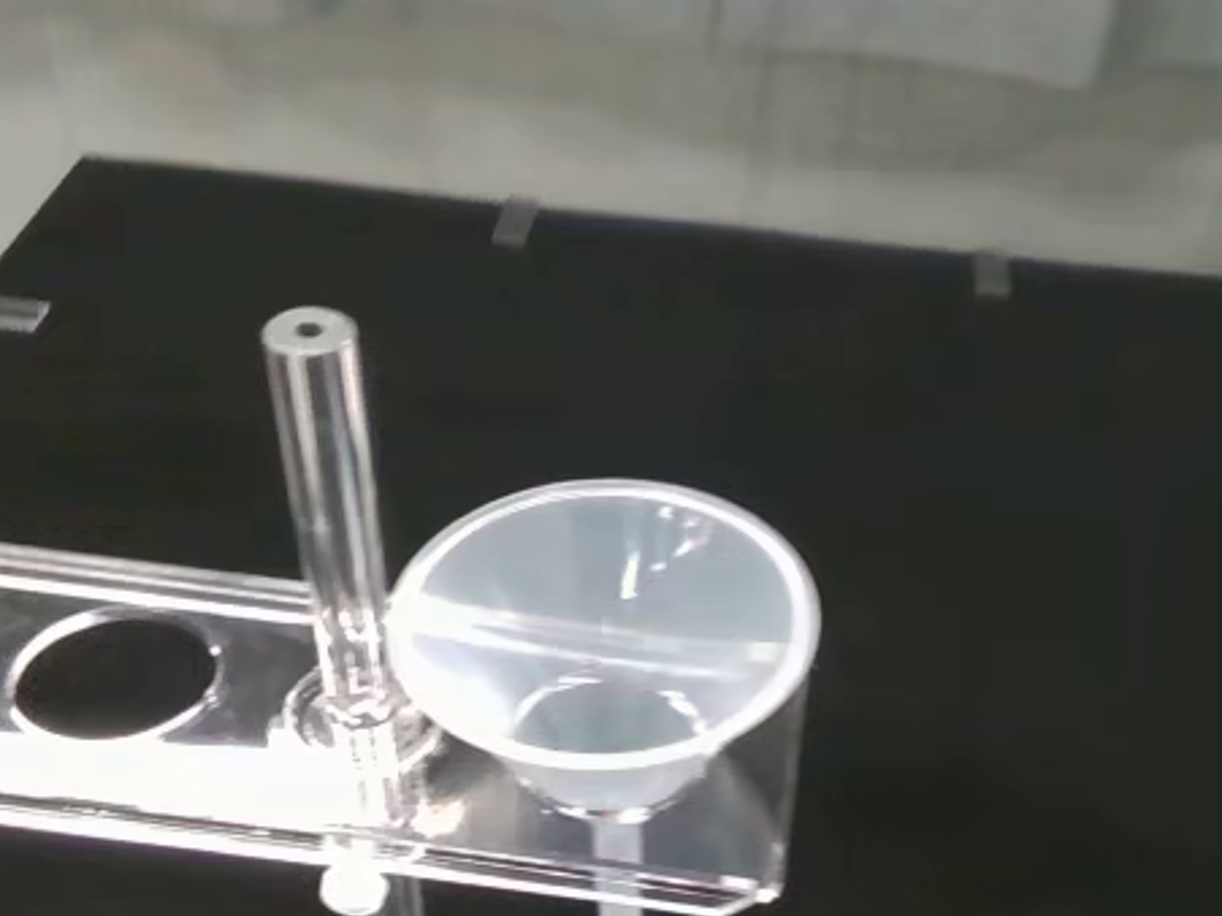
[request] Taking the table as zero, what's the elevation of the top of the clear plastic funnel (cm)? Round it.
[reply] Roughly 23 centimeters.
